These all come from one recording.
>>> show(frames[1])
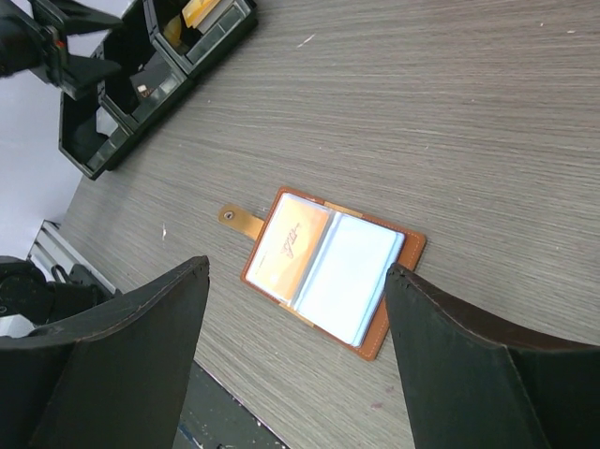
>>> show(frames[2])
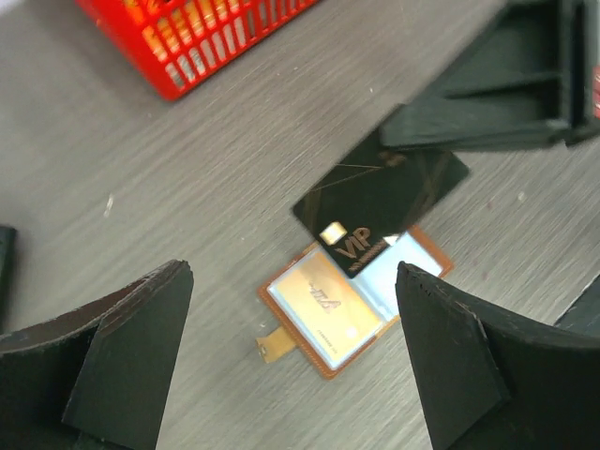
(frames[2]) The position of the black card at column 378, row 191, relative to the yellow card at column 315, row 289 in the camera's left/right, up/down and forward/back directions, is 28 millimeters right, 76 millimeters up and 140 millimeters back.
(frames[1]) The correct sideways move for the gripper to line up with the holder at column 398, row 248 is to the right.
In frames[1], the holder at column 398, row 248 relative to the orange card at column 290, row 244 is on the right.
